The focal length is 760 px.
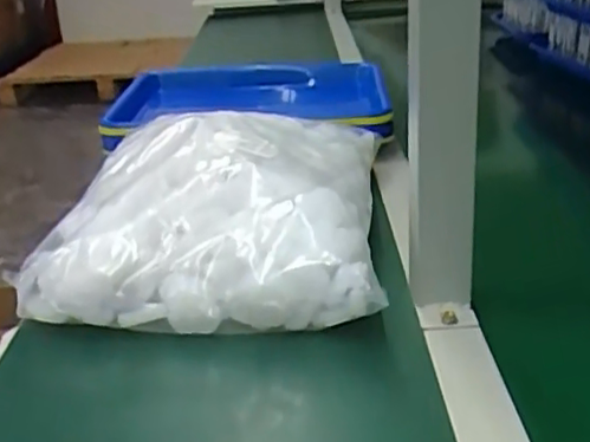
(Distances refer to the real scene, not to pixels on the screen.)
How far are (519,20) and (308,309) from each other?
1110 mm

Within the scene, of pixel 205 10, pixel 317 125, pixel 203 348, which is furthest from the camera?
pixel 205 10

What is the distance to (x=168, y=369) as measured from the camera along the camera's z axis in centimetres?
51.1

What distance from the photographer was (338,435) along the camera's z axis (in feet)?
1.457

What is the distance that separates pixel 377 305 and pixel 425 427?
0.101m

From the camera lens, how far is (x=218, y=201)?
58.0 cm

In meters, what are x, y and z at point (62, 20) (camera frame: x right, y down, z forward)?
(-0.824, -0.709, 2.683)

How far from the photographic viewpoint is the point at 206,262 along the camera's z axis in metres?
0.544

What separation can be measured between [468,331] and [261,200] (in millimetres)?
177

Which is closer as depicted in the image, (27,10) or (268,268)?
(268,268)

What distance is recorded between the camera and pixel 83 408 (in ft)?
1.584

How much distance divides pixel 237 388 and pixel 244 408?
0.020m

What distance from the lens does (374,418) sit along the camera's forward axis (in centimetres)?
45.0

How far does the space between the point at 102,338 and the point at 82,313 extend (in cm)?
2.3

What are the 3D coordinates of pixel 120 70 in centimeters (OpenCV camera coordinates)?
(-61.2, -52.7, 264.9)

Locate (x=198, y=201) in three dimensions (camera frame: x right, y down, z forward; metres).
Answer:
(-0.075, -0.015, 0.583)

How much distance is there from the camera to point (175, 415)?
47.3cm

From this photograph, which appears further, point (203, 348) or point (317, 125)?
point (317, 125)

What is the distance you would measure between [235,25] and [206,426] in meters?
1.582

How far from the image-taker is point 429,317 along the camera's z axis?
551 millimetres

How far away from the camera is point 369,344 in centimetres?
51.1

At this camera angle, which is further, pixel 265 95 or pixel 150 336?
pixel 265 95

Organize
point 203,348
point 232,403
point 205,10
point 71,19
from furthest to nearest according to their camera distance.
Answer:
point 71,19, point 205,10, point 203,348, point 232,403
